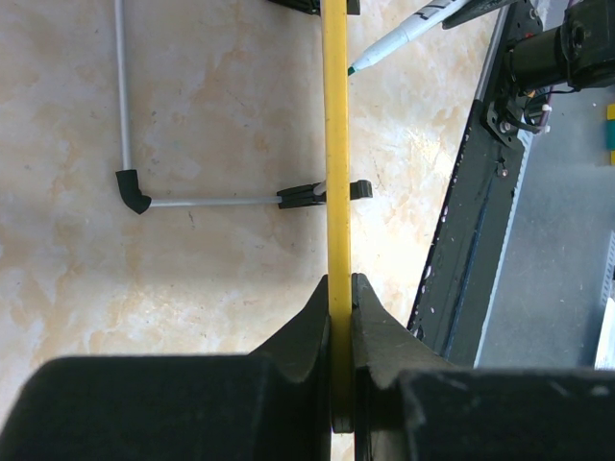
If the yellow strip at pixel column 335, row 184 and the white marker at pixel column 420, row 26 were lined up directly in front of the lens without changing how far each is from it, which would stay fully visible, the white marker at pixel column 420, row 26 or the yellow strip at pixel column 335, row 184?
The yellow strip
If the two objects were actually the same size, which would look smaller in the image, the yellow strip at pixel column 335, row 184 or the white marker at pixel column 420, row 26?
The white marker
